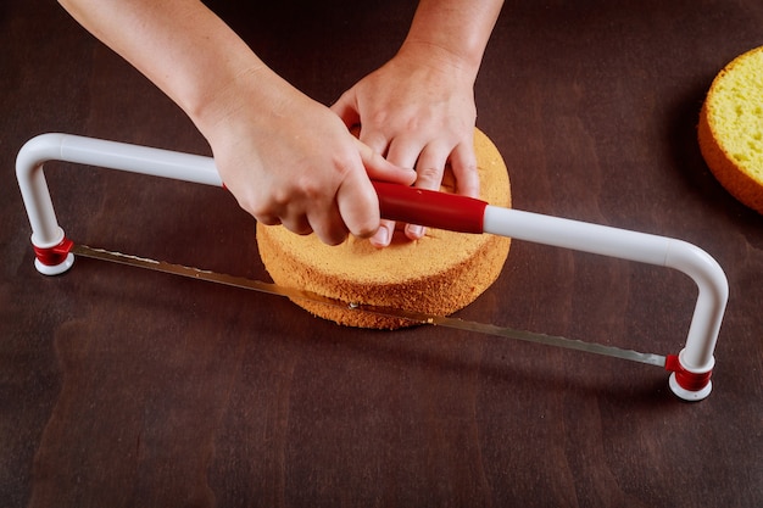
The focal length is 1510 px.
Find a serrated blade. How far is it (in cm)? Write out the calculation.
Pixel: (363, 308)
Edges: (71, 250), (661, 362)
Apparent size = √((661 − 71)² + (362 − 250)²) = 601 px
Real size ≈ 41.2 cm
Distance from the camera = focal length × real size ÷ apparent size = 1510 × 41.2 ÷ 601 = 103.5 cm
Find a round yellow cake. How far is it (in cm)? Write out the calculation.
Pixel: (396, 264)
Edges: (279, 284), (506, 238)
Apparent size = √((506 − 279)² + (284 − 238)²) = 232 px
Real size ≈ 15.6 cm
Distance from the camera = focal length × real size ÷ apparent size = 1510 × 15.6 ÷ 232 = 101.5 cm
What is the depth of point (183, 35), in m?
0.931
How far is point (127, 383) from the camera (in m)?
0.997
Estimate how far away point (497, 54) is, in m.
1.213
